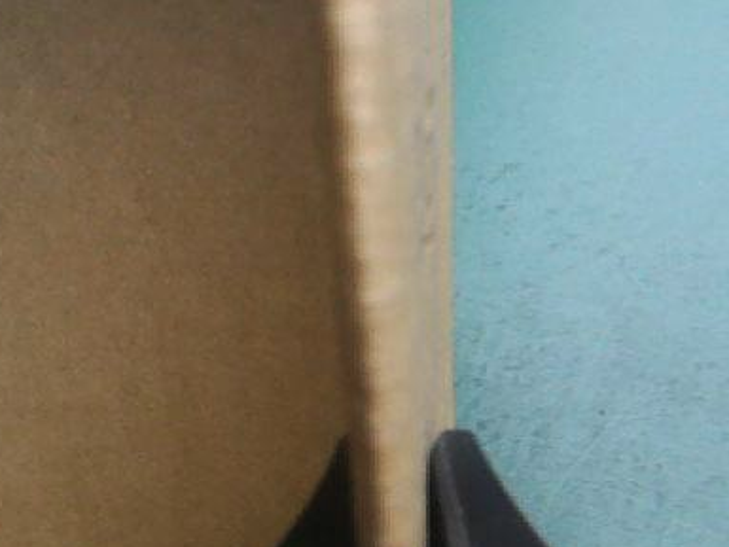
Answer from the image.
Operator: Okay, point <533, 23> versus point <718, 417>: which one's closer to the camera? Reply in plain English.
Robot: That would be point <718, 417>.
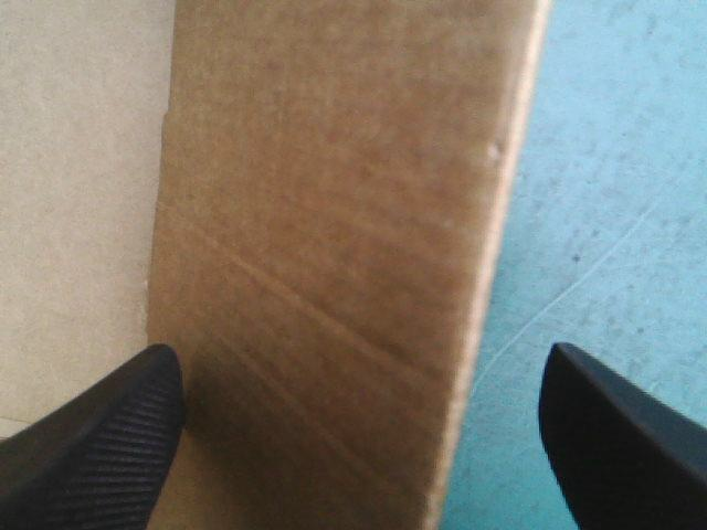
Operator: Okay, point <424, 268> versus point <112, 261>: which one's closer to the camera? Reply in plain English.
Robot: That would be point <424, 268>.
